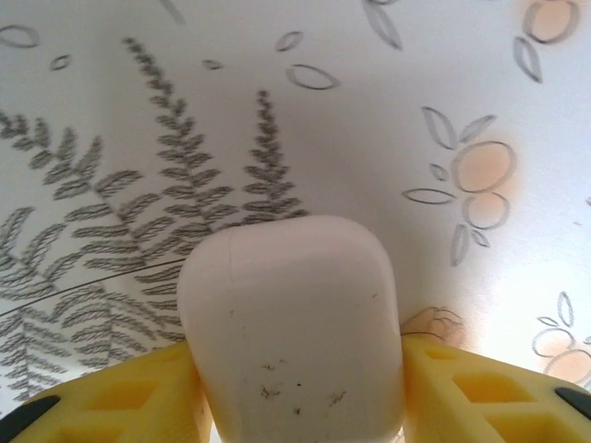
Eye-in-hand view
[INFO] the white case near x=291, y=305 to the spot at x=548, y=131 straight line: 6.5 cm
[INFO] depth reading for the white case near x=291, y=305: 6.8 cm
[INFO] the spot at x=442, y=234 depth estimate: 8.3 cm
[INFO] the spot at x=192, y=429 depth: 7.5 cm
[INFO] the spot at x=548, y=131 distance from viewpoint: 7.5 cm
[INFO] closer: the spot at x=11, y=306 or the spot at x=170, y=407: the spot at x=170, y=407
